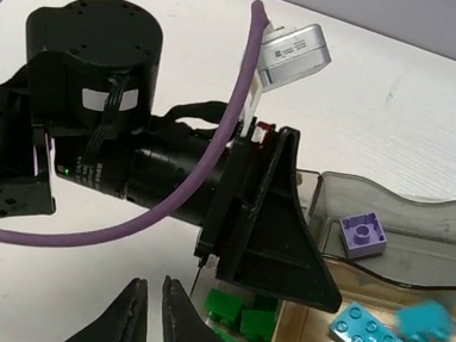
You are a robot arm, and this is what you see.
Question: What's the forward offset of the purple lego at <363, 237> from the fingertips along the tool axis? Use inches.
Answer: It's 6.8 in.

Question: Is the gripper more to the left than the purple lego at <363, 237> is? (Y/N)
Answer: Y

